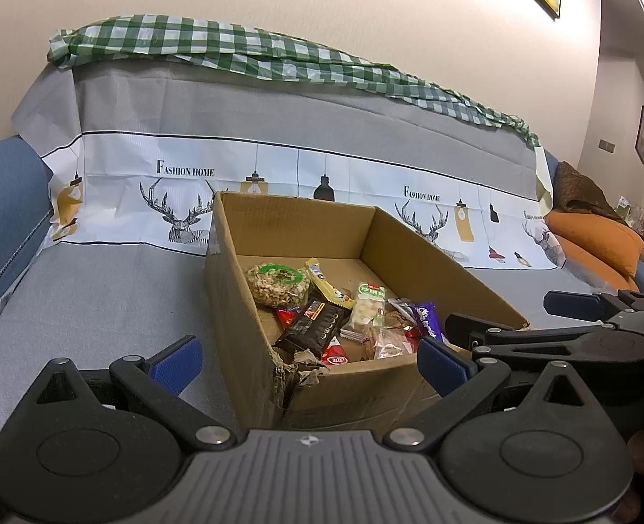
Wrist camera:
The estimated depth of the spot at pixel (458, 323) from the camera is seven inches.
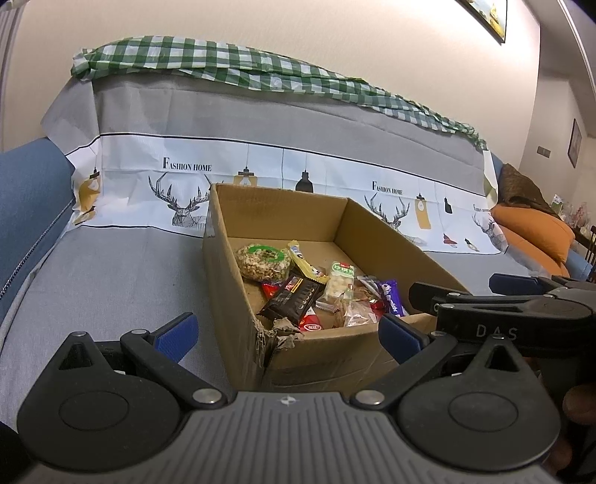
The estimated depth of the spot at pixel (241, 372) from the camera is nine inches.
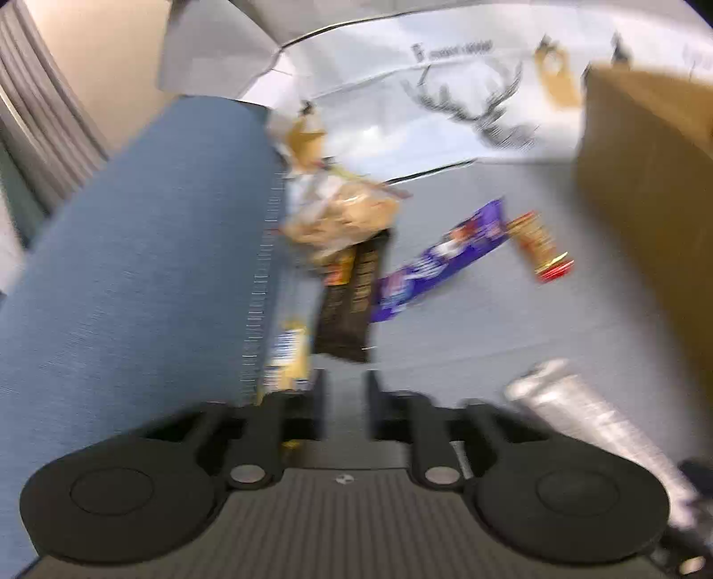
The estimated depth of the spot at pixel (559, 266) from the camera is eight inches.
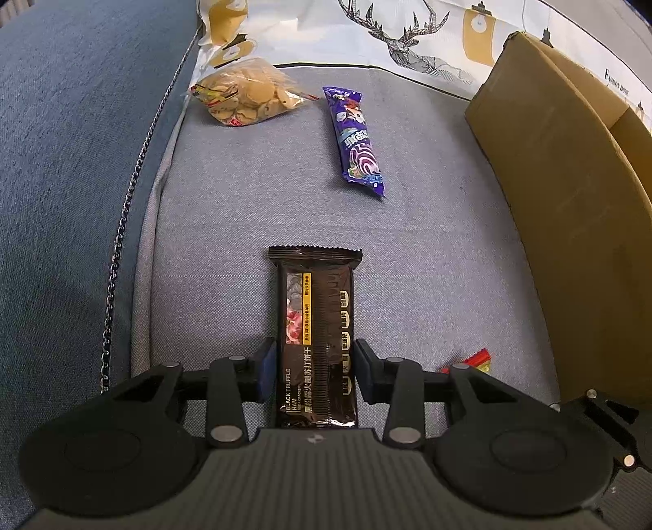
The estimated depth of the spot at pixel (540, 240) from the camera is eight inches.
